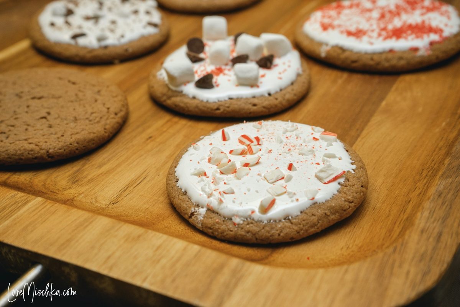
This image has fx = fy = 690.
The straight-line distance between the cookie at (266, 181) and pixel (199, 205) is 2.8 cm.
From where the picture was taken, the cookie at (266, 181) is about 27.0 cm away.
Pixel (404, 201) has a depth from the camera of 28.0 cm.
